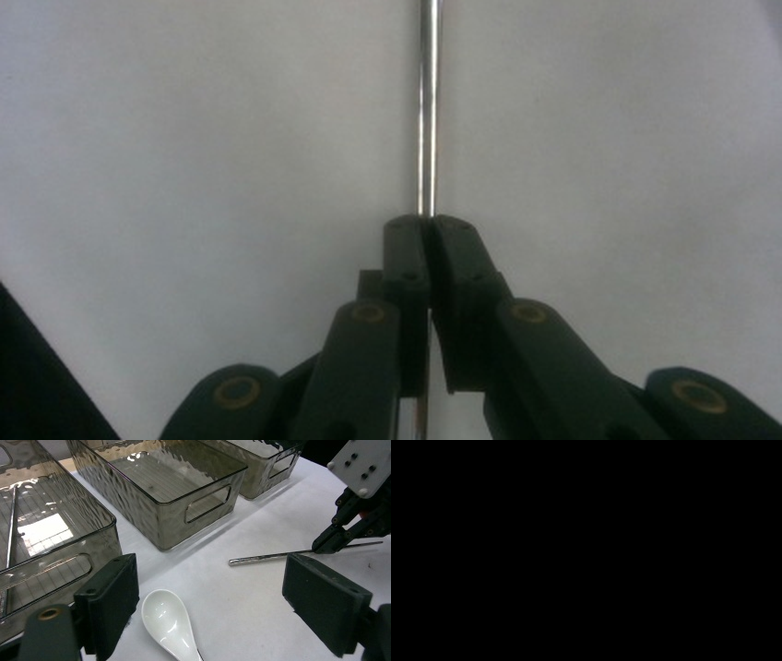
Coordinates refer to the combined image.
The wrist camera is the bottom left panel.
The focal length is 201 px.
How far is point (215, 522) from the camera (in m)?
0.307
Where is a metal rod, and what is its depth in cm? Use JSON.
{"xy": [12, 523], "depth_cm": 26.1}
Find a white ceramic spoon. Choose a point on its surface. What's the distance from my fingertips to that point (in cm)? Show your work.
Where the fingertips would meet: at (212, 564), depth ≈ 11.4 cm
White ceramic spoon: at (167, 620), depth ≈ 20.1 cm
Forward = object depth - fingertip depth = 20.1 - 11.4 = 8.7 cm
Right of the fingertips ≈ -3.8 cm
Down from the fingertips ≈ 6.3 cm
Total distance = √(forward² + right² + down²) = √(8.7² + (-3.8)² + 6.3²) = 11.4 cm
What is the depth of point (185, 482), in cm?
36.8
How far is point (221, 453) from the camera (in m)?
0.295
